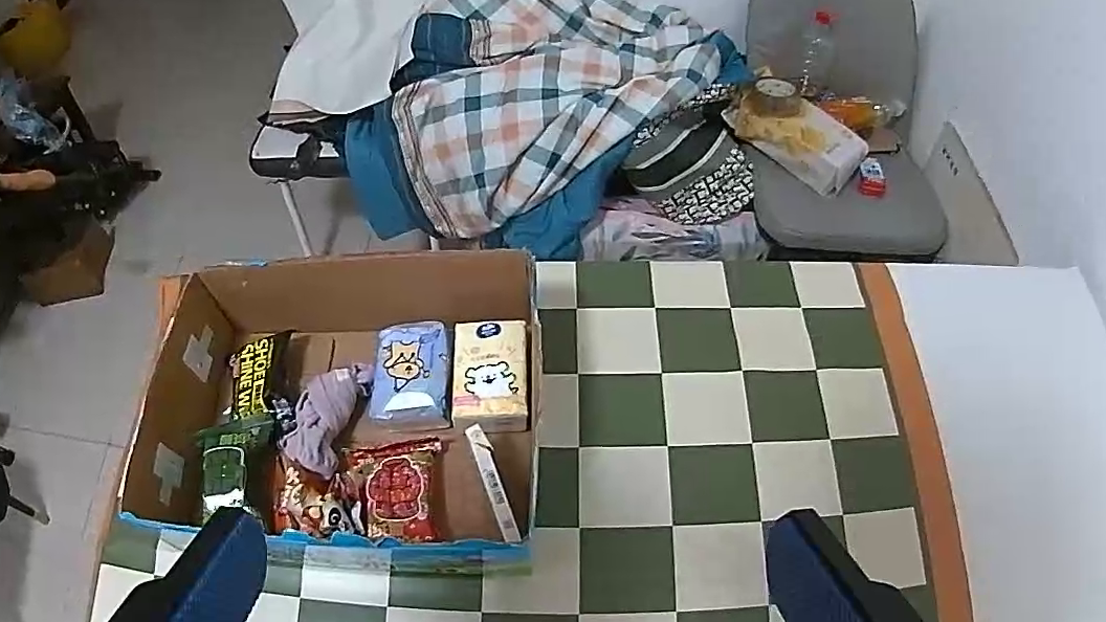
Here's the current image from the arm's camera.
**Facing the same way as the lens, would the green packet located at (226,472) be off to your left or right?**
left

**Suppose a half-photo thumbnail must include the part of the open cardboard box located at (163,399). Which half, left or right, should it show?**
left

**Between saying the open cardboard box located at (163,399) is on the photo's right and saying it is on the photo's left, which is accurate, the first or the second?**
the second

**When handing tools across in bottom-to-top image order, which of the yellow tissue pack located at (490,375) or the green packet located at (226,472) passes over first?**
the green packet

